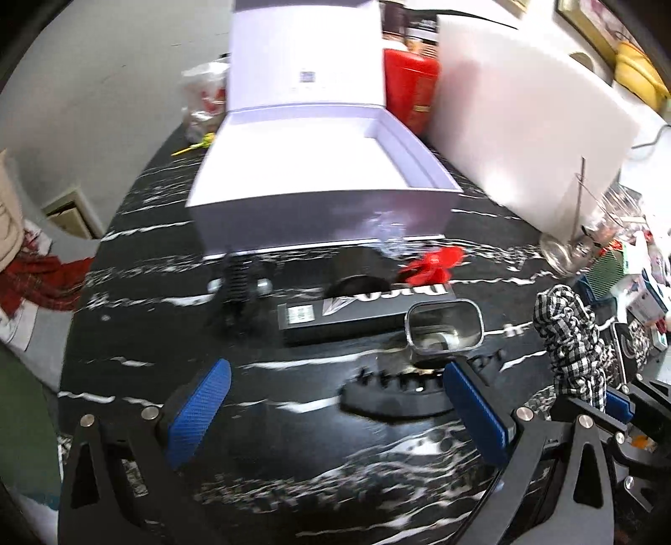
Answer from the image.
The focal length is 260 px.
Checking the table at <294, 482> against the surface at <211, 393>, the farther from the camera turns out to be the table at <294, 482>.
The direct distance between the surface at <456, 286> and the table at <294, 482> works out to 7.7 inches.
The real-world distance between the surface at <505, 111> and the surface at <341, 179> is approximately 9.4 inches.
The z-distance from the camera to the surface at <341, 179> is 10.9 inches.
